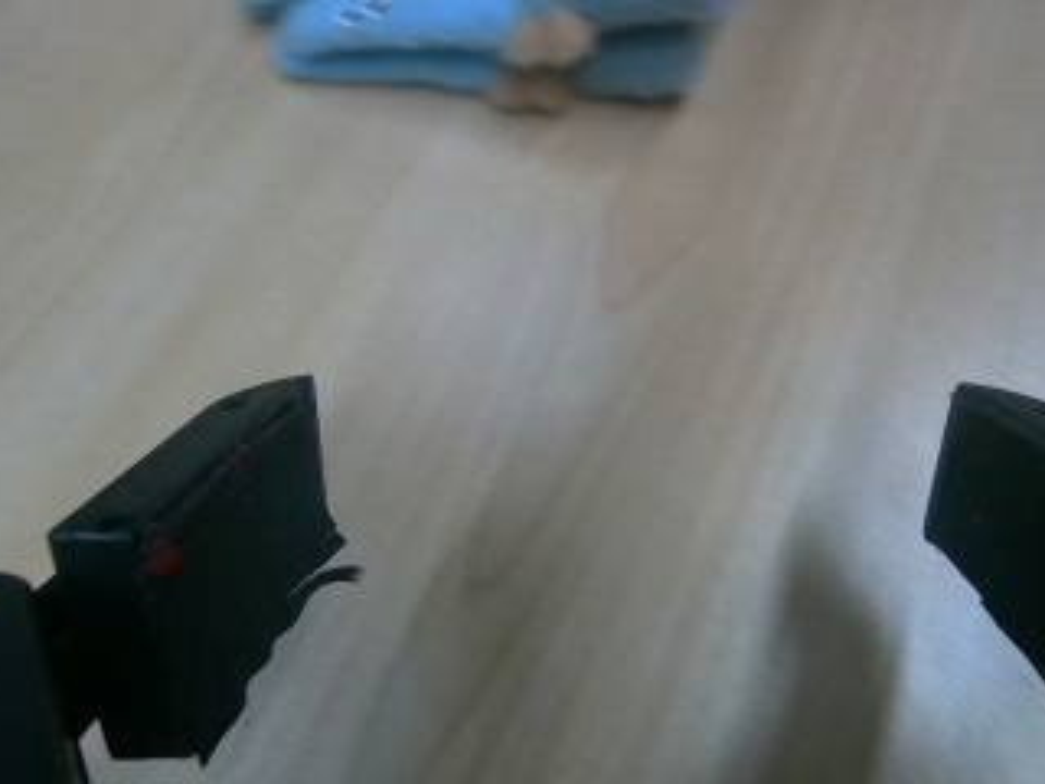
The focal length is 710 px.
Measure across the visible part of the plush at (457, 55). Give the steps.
True size ≈ 10.3 cm
Edge pixels: (272, 55), (700, 55)
Size in the image = 700 − 272 = 428 px
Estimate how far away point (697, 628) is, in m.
0.111
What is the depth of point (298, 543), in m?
0.089
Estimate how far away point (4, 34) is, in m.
0.193
